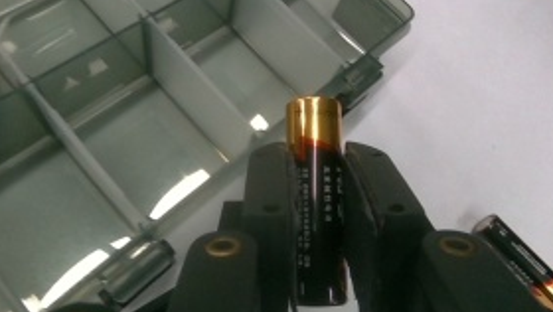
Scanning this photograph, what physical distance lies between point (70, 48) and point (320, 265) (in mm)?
157

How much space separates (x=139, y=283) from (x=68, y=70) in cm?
7.7

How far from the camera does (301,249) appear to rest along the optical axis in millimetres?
97

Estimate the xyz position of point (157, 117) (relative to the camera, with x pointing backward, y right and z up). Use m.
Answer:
(-0.188, -0.052, 0.017)

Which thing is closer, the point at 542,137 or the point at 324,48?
the point at 324,48

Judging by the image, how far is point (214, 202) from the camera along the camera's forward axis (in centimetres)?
18.0

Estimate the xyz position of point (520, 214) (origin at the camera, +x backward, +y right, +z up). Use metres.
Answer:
(-0.218, 0.124, -0.030)

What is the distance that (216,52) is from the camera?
0.678 feet

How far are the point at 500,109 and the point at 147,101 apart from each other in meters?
0.190

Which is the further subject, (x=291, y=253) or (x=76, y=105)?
(x=76, y=105)

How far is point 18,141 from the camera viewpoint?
159mm

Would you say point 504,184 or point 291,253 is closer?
point 291,253

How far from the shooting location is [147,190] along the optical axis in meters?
0.176

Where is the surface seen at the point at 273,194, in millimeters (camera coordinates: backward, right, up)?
(-82, -1, -7)

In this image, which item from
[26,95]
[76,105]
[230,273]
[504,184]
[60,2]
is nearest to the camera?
[230,273]

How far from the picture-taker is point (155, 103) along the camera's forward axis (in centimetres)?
19.0

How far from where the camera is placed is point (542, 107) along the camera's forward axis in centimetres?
24.8

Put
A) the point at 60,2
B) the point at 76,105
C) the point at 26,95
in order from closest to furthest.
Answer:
the point at 26,95 < the point at 76,105 < the point at 60,2

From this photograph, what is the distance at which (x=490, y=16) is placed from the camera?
264 mm

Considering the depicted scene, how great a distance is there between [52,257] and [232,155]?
7.8 cm

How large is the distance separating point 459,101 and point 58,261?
20.8 centimetres

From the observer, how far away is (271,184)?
8.6 cm

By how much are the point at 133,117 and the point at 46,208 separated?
5.0 cm
